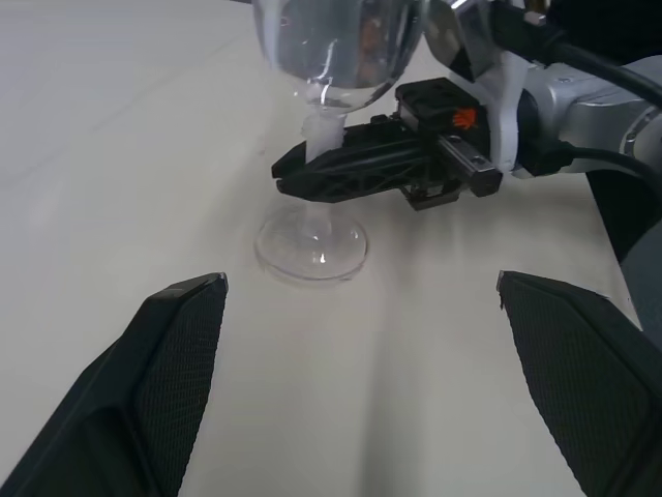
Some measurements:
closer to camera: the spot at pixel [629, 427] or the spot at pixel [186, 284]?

The spot at pixel [629, 427].

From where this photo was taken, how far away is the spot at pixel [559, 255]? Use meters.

About 0.278 m.

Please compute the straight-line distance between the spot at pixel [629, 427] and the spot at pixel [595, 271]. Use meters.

About 0.251 m.

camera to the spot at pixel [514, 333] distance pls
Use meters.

About 0.096 m.

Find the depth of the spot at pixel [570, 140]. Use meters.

About 0.218 m.

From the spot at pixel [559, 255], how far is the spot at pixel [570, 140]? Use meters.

About 0.091 m.

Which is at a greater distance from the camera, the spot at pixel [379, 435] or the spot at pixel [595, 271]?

The spot at pixel [595, 271].

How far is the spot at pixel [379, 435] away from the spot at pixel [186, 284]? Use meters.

About 0.124 m.

